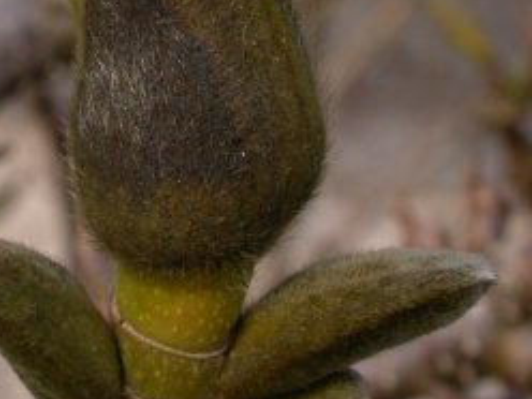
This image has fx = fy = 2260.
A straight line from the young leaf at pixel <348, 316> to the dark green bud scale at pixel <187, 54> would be 2.1 cm long.
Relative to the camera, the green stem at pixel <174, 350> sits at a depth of 16.1 cm.
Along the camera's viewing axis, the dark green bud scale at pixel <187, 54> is 15.3 cm out.
